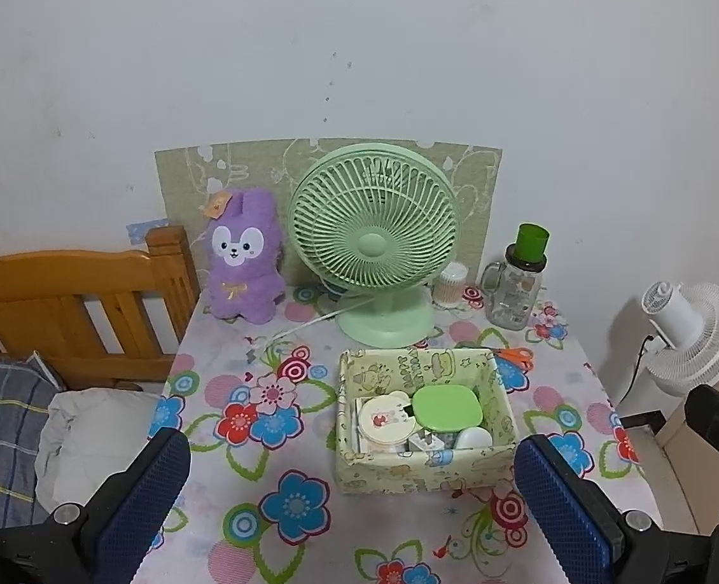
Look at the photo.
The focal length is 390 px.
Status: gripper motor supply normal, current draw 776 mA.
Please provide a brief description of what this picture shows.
The picture shows a table with a floral cloth, holding a green fan, a purple plush toy, a clear bottle and a patterned box of small items, with part of a wooden bed to the left and a white fan to the right.
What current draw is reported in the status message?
776 mA.
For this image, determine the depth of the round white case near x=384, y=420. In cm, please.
about 46.1 cm
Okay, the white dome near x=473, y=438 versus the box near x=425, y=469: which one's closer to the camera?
the box
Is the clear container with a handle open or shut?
It is shut with a green cap.
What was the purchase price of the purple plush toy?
The photo cannot tell that.
